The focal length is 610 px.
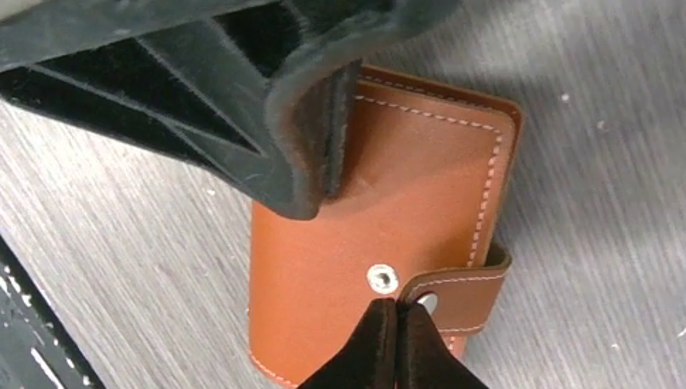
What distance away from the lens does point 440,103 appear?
5.68 inches

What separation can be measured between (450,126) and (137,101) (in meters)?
0.07

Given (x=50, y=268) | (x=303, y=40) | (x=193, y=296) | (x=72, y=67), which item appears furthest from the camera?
(x=50, y=268)

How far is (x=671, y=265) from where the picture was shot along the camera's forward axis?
0.16m

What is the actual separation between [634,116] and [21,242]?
0.23 meters

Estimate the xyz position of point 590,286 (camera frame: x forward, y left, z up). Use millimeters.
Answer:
(174, -74, -27)

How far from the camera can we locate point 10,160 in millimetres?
243

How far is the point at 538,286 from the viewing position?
181mm

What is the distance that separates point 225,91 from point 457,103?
57 millimetres

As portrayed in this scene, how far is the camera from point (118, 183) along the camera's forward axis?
0.749ft

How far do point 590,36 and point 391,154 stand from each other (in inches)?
2.28

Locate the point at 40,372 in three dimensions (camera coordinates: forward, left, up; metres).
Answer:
(0.291, 0.139, -0.083)

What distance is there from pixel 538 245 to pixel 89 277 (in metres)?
0.18

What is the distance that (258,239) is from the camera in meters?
0.19

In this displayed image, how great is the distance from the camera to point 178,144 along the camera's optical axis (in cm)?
14.3

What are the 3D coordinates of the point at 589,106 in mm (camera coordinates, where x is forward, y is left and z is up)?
(156, -65, 23)

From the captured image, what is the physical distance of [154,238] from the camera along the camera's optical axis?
0.761ft

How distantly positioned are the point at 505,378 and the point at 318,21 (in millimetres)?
166

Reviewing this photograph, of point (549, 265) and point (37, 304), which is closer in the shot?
point (549, 265)

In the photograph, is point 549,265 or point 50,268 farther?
point 50,268

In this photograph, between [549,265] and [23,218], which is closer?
[549,265]

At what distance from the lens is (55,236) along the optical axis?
0.825ft

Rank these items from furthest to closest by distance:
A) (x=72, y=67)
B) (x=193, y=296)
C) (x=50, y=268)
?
(x=50, y=268)
(x=193, y=296)
(x=72, y=67)
